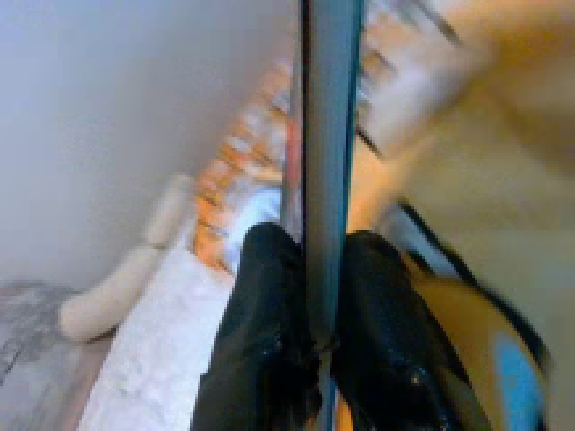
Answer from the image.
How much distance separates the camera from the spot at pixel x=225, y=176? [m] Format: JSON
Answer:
{"result_m": 0.880}
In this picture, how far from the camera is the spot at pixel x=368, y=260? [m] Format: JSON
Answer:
{"result_m": 0.071}
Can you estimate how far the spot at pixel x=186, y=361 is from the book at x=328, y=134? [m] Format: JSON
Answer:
{"result_m": 0.567}
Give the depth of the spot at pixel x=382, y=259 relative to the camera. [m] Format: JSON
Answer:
{"result_m": 0.071}
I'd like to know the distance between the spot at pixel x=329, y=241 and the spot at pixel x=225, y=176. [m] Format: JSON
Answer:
{"result_m": 0.830}
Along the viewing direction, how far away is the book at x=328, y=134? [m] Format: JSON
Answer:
{"result_m": 0.063}
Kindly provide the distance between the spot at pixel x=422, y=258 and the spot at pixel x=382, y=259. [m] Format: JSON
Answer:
{"result_m": 0.154}
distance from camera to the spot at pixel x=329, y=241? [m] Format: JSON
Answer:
{"result_m": 0.071}
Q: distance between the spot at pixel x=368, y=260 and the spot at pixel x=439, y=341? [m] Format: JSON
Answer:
{"result_m": 0.018}
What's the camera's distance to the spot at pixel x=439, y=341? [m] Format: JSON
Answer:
{"result_m": 0.062}
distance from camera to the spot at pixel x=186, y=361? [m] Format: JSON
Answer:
{"result_m": 0.554}
